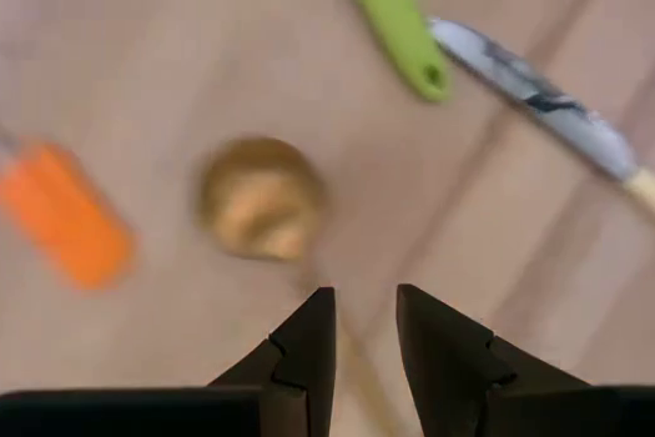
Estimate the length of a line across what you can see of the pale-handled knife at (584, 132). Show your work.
Real span ~ 1.7 cm
Endpoints: (573, 146), (598, 115)
Span in pixels = sqrt((598 - 573)**2 + (146 - 115)**2) = 40 px
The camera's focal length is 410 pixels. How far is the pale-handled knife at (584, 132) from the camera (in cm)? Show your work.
Depth = focal length * real span / span in pixels = 410 * 1.7 / 40 = 17.4 cm
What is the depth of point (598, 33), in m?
0.17
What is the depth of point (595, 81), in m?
0.17
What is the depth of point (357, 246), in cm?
17.2
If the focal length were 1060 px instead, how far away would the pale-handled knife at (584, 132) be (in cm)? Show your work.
Depth = focal length * real span / span in pixels = 1060 * 1.7 / 40 = 45.0 cm
